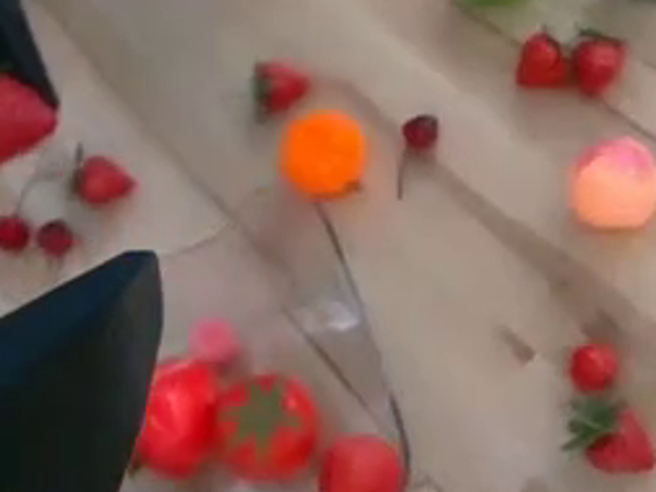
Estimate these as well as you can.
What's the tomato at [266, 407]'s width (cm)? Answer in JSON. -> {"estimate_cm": 5.0}
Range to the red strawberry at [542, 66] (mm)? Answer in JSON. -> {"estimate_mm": 521}
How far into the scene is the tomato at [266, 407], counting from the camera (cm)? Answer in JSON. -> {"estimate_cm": 42.3}
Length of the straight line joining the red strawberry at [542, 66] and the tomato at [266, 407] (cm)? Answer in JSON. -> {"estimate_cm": 25.6}
